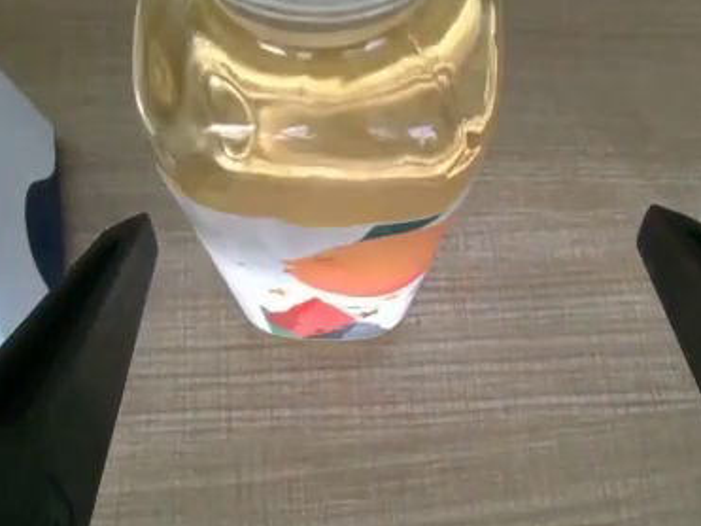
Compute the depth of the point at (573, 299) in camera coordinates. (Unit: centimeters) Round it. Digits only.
22
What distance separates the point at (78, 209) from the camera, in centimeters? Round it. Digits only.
23
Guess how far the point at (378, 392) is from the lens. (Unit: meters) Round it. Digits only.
0.21
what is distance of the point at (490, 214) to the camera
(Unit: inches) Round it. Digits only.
9
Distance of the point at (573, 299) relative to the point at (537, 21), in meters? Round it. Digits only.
0.12
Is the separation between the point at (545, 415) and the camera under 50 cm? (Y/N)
Y
